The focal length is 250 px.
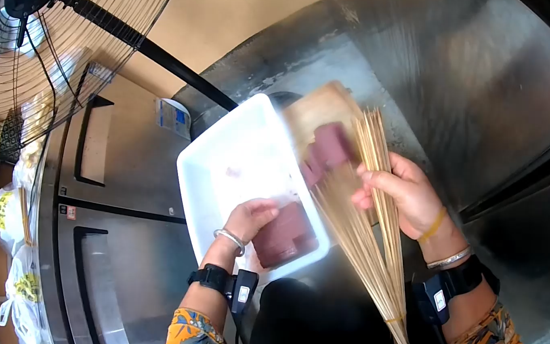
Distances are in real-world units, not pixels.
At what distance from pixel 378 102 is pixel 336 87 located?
1.246ft

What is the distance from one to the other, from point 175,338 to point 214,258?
0.135 meters

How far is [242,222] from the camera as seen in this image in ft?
1.325

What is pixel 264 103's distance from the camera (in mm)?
505

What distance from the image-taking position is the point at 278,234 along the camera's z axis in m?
0.464

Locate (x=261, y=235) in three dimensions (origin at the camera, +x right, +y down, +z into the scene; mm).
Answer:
(-28, 123, 480)

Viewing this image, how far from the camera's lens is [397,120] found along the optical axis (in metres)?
0.847

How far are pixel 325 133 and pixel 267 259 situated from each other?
0.859 ft

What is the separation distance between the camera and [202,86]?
2.170 feet

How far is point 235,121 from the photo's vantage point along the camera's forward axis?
1.718 ft

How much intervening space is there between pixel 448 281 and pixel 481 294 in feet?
0.170

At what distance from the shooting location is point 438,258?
220 mm

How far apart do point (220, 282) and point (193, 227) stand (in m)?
0.213

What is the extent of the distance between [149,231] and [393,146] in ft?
2.830

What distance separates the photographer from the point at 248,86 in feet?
3.770

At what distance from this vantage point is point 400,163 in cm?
26.3

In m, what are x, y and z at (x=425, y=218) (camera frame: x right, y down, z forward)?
(0.154, 0.045, 0.219)

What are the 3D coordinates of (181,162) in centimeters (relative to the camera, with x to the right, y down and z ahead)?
(-22.7, -2.7, 57.4)
